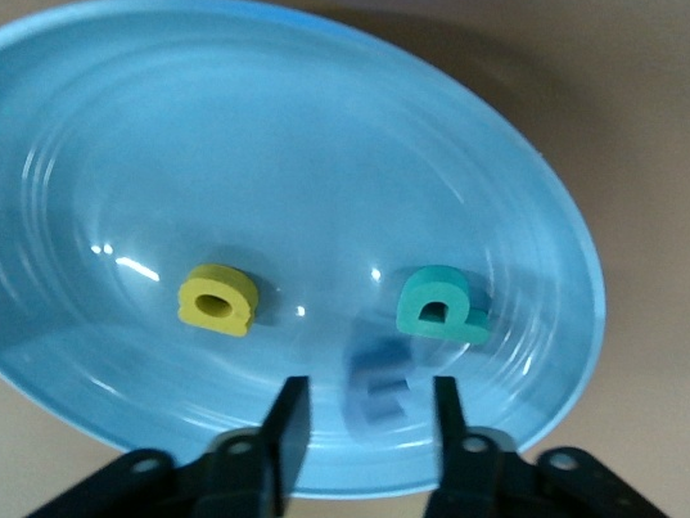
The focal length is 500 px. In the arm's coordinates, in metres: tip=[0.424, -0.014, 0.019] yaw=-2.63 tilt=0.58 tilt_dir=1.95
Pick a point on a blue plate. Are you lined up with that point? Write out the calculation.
Blue plate: pixel (244, 133)
Where the gripper would land: (377, 351)
Gap right in the picture ≈ -0.032 m
Gap up in the picture ≈ 0.086 m
Picture right, in the arm's axes = (cos(yaw), sin(yaw)) = (cos(-2.63), sin(-2.63)) = (-0.872, -0.490)
Picture up, in the arm's axes = (-sin(yaw), cos(yaw)) = (0.490, -0.872)
Move = gap right × picture right + gap up × picture up = -0.032 × (-0.872, -0.490) + 0.086 × (0.490, -0.872) = (0.070, -0.059) m
Goal = tip + move = (0.424, -0.014) + (0.070, -0.059) = (0.494, -0.073) m
Distance to move = √(0.070² + (-0.059)²) = 0.092 m
Lined up (within 0.02 m)? 0.092 ≥ 0.02, so no
